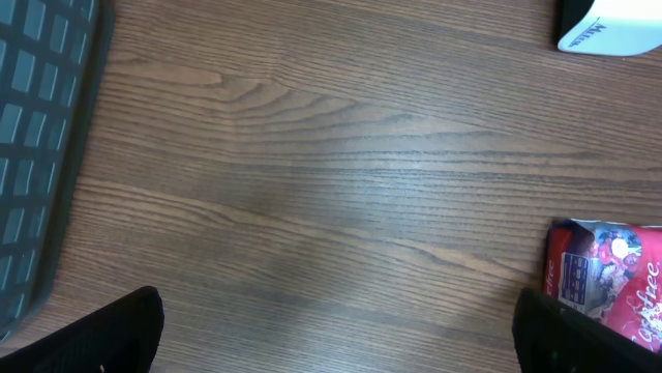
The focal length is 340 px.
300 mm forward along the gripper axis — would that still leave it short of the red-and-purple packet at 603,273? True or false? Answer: false
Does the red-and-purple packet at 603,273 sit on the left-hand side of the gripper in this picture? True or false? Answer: false
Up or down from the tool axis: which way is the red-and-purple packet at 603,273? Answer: down
